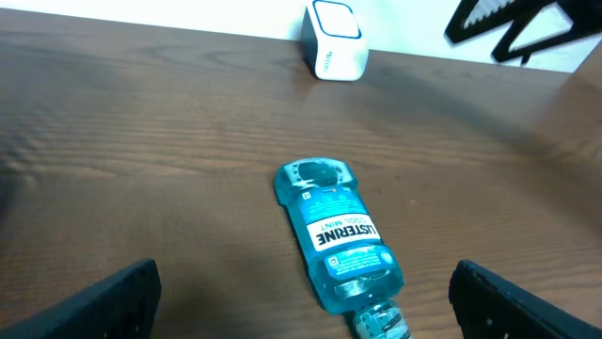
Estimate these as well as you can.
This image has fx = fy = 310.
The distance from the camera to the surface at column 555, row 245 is 33.0 cm.
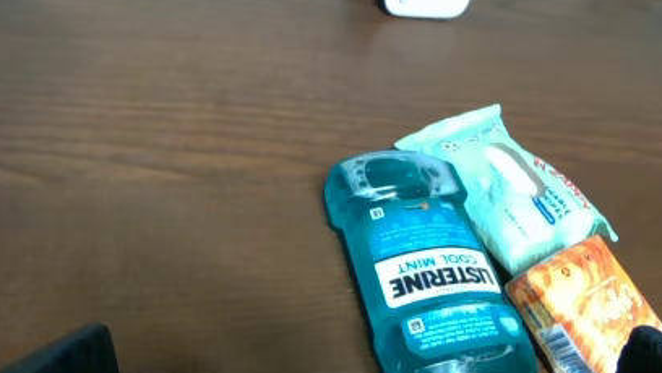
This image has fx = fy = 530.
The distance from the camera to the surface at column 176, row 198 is 28.9 cm.
